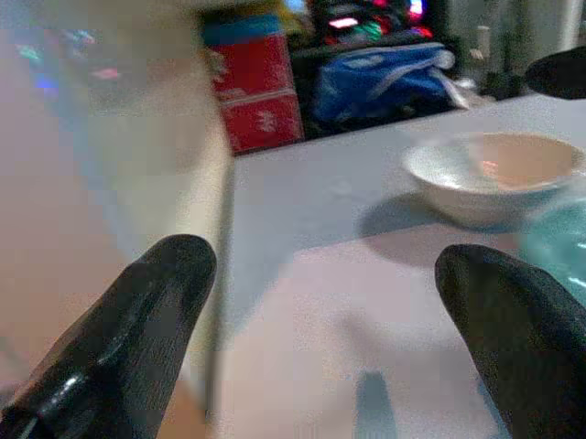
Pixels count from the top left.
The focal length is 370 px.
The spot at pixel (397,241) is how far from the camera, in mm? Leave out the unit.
379
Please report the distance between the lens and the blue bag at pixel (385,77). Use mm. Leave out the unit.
786
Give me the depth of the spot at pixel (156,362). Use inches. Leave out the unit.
2.7
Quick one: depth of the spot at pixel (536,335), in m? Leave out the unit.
0.065
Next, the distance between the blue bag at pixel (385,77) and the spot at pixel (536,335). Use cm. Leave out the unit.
80.5
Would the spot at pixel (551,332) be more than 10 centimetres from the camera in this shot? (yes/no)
No
